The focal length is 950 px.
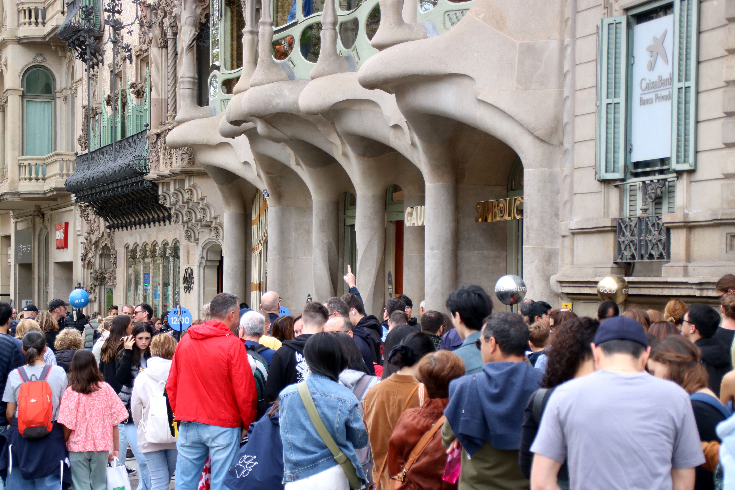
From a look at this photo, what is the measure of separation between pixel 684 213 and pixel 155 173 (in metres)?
14.8

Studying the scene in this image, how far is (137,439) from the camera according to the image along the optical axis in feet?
23.5

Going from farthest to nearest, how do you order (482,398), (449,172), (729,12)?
(449,172), (729,12), (482,398)

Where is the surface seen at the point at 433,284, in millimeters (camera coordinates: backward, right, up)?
(-12890, 888, -529)

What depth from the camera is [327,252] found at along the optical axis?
16.6 metres

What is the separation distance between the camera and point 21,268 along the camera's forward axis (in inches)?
1409

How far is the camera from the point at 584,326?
3681mm

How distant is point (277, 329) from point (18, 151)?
90.1ft

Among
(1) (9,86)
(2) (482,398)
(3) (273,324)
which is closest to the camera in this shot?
(2) (482,398)

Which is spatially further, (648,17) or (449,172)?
(449,172)

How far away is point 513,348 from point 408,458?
32.5 inches

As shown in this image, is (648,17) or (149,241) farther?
(149,241)

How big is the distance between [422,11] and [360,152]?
311cm

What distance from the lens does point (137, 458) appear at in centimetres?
773

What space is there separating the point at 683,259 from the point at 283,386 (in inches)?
192

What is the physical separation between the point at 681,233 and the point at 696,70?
155cm

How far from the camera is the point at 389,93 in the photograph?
40.0ft

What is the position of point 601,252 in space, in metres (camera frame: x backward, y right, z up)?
(-10.21, 2.50, -0.08)

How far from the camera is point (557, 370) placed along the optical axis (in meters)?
3.66

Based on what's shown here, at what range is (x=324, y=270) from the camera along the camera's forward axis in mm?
16701

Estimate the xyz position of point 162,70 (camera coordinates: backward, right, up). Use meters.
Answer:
(-21.42, -4.60, 3.91)

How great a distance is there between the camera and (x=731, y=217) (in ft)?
28.5

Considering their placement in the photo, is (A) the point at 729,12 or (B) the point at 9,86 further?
(B) the point at 9,86
